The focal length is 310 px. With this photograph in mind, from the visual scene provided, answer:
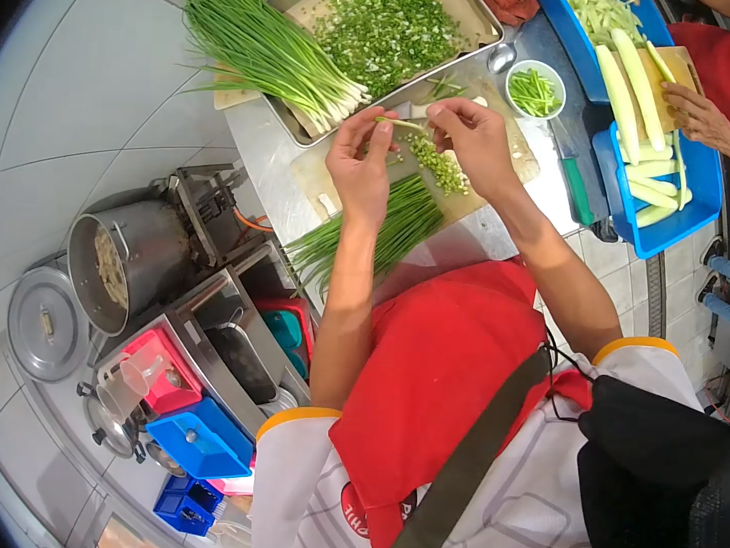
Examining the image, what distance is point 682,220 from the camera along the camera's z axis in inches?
14.73

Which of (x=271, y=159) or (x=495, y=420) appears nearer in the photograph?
(x=495, y=420)

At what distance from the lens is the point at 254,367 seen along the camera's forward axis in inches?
38.47

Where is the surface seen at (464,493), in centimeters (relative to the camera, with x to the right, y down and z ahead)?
(6.0, 14.6, 16.2)

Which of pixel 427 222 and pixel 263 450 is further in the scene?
pixel 427 222

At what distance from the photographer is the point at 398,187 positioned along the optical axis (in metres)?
0.454

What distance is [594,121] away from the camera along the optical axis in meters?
0.391

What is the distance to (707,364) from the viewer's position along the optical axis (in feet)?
4.372

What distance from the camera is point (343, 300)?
0.353m

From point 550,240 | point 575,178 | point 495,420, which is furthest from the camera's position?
point 575,178

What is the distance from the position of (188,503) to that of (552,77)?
4.733 feet

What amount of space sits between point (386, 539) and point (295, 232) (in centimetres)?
46.8

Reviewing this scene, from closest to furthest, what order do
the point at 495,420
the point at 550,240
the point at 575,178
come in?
the point at 495,420
the point at 550,240
the point at 575,178

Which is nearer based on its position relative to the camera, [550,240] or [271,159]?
[550,240]

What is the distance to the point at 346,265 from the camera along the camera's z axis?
1.134 ft

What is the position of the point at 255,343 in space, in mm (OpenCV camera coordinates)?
(-358, 217, 953)

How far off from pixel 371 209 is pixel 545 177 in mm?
322

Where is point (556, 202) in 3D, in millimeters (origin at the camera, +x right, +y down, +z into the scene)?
(316, -125, 446)

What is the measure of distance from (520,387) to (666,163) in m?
0.558

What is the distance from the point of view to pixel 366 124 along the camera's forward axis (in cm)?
31.4

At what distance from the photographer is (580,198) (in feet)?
1.394

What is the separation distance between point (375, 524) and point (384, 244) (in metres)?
0.386

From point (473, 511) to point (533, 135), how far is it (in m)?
0.509
